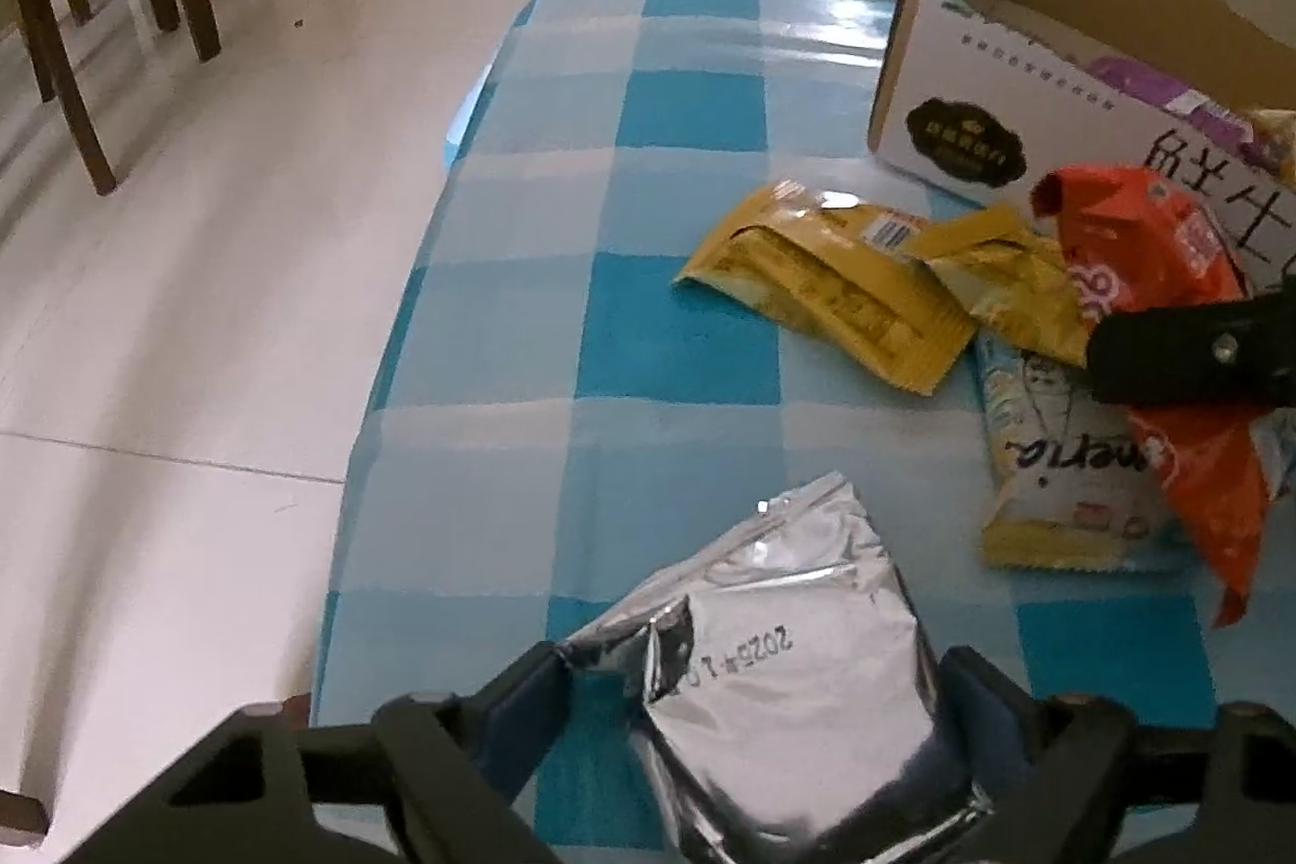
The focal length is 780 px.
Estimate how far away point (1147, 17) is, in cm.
30.9
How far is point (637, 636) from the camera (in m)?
0.13
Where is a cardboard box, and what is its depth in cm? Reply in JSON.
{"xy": [988, 100], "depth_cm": 21.5}
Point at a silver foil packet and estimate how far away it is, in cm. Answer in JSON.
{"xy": [792, 736], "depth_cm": 12.1}
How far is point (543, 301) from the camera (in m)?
0.21
